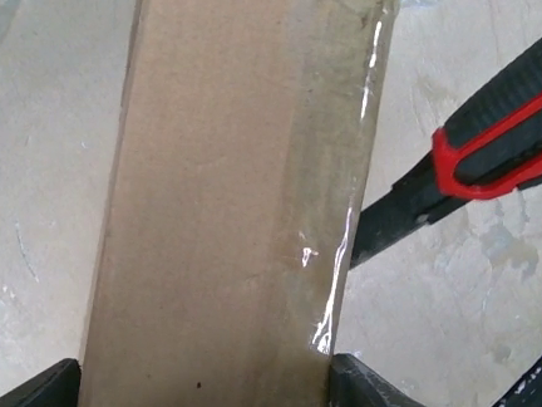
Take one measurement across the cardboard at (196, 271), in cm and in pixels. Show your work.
True size ≈ 5.8 cm
Endpoints: (99, 256), (341, 294)
Size in pixels = √((341 - 99)² + (294 - 256)²) = 245 px
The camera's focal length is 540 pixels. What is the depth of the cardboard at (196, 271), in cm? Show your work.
Distance = focal length × true size / size in pixels = 540 × 5.8 / 245 = 12.8 cm
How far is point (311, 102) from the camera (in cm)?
12.8
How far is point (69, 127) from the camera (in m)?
0.29
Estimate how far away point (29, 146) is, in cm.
28.5
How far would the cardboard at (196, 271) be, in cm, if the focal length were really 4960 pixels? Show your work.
Distance = focal length × true size / size in pixels = 4960 × 5.8 / 245 = 117.4 cm
